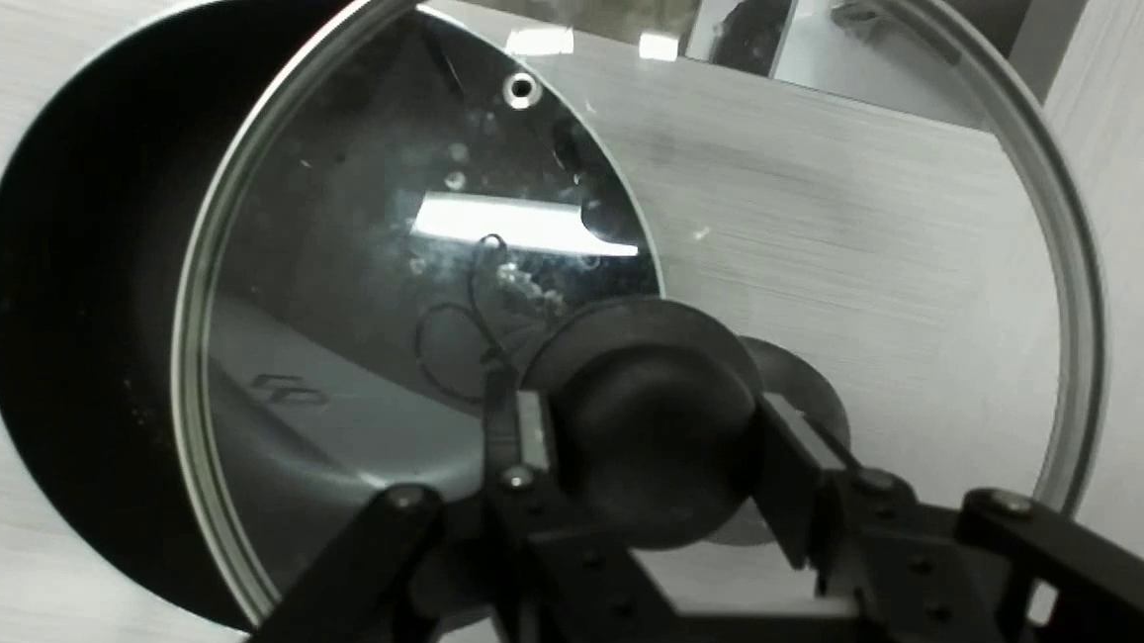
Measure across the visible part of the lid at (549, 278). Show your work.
Real size ≈ 24.3 cm
Edge pixels: (176, 329), (1080, 206)
Size in the image = √((1080 - 176)² + (329 - 206)²) = 912 px
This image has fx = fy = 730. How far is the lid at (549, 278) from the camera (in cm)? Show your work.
Depth = focal length × real size / size in the image = 730 × 24.3 / 912 = 19.5 cm
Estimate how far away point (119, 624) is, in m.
0.41
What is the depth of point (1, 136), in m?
0.33
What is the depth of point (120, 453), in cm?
32.8
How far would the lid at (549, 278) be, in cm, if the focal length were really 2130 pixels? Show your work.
Depth = focal length × real size / size in the image = 2130 × 24.3 / 912 = 56.8 cm
